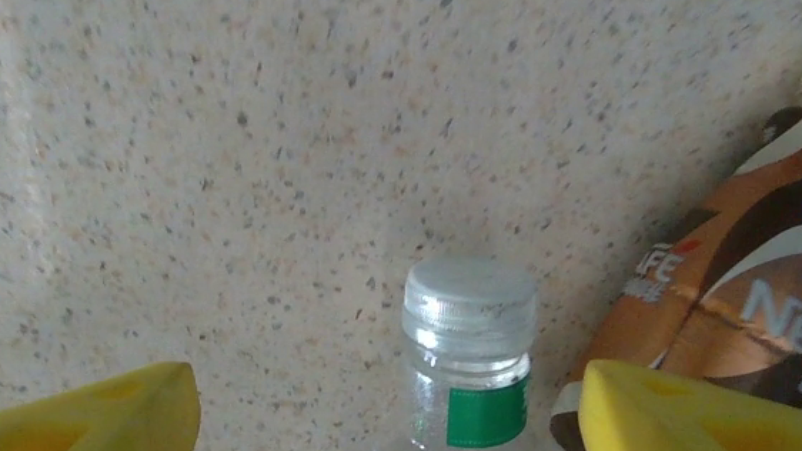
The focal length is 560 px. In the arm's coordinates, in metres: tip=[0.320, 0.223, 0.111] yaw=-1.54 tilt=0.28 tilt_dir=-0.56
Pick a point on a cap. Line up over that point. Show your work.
Cap: pixel (468, 304)
Where the gripper would land: (340, 219)
Gap right in the picture ~ 0.032 m
Gap up in the picture ~ -0.015 m
Picture right, in the arm's axes = (cos(yaw), sin(yaw)) = (cos(-1.54), sin(-1.54)) = (0.031, -1.000)
Picture up, in the arm's axes = (-sin(yaw), cos(yaw)) = (1.000, 0.031)
Move = gap right * picture right + gap up * picture up = 0.032 * (0.031, -1.000) + (-0.015) * (1.000, 0.031) = (-0.014, -0.032) m
New position = tip + move = (0.320, 0.223) + (-0.014, -0.032) = (0.306, 0.191) m
Distance to move = sqrt((-0.014)**2 + (-0.032)**2) = 0.035 m
Lined up already (within 0.02 m)? 0.035 >= 0.02, so no
